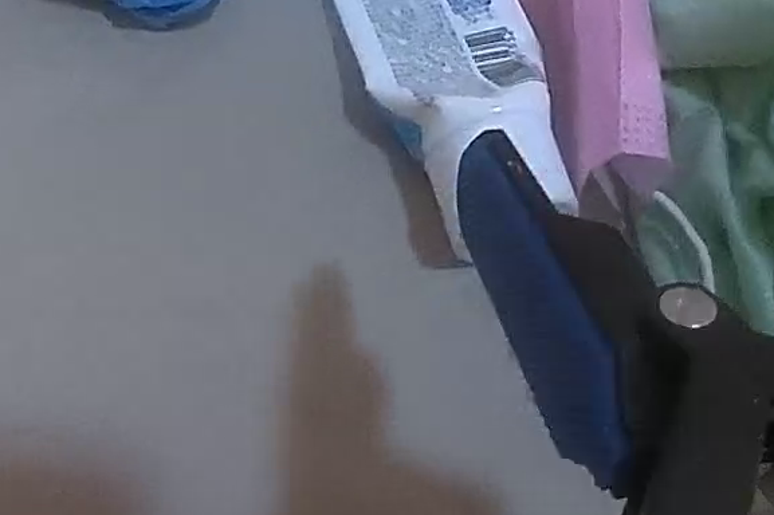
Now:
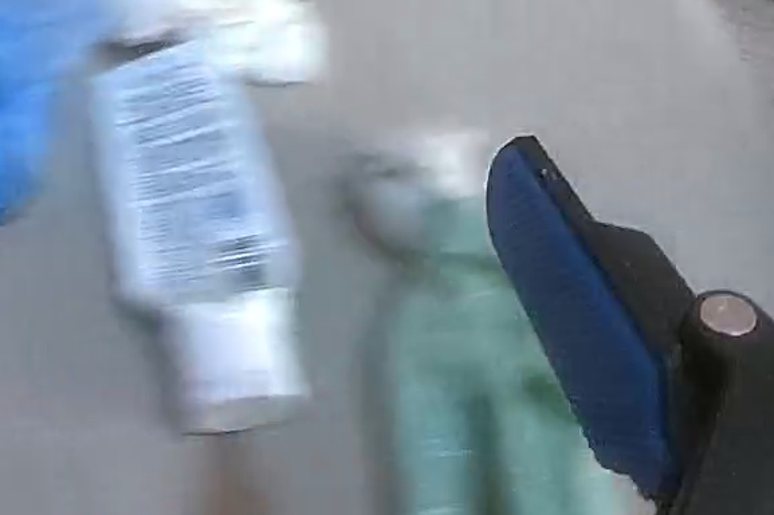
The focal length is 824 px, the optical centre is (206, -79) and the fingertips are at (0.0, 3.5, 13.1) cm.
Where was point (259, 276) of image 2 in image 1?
[521, 69]
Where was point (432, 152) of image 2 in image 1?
out of view
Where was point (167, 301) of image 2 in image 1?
[421, 97]
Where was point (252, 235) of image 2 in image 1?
[503, 27]
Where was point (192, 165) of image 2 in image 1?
out of view
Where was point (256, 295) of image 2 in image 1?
[522, 89]
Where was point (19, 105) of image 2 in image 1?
out of view
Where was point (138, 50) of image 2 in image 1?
out of view
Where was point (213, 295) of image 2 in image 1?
[473, 90]
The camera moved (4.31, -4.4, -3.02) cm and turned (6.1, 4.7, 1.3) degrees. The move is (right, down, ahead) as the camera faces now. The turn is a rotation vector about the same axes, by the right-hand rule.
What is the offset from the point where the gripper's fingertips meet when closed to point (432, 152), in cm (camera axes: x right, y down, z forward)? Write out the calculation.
In image 1: out of view, so can't triangulate
Estimated depth ≈ 25.5 cm
Right of the camera ≈ 7.4 cm
Down from the camera ≈ 7.5 cm
From the fingertips = (right, down, depth) − fingertips = (7.4, 7.5, 25.5) − (0.0, 3.5, 13.1) = (7.4, 4.0, 12.4) cm
If I closed now, would that point be between the fingertips? no
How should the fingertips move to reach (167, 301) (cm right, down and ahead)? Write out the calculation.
In image 1: (421, 97)
Lens distortion: large, but it has little effect on this depth
Corrected for the turn = (421, 97) rotated by (-6.1, -4.7, -1.3) degrees = (360, 183)
Parallax in x = 360 − 167 = 193 px
Pixels from centre = 360 − 206 = 154 px
Depth = (focal length × move right − pixels from centre × move ahead) / parallax = (824 × 4.31 − 154 × (-3.02)) / 193 = (3551.44 − (-465.08)) / 193 = 4016.52 / 193 = 20.8 cm
Right of the camera ≈ -1.1 cm
Down from the camera ≈ 10.4 cm
From the fingertips = (right, down, depth) − fingertips = (-1.1, 10.4, 20.8) − (0.0, 3.5, 13.1) = (-1.1, 6.9, 7.7) cm
If I closed now, would that point be between the fingertips? no
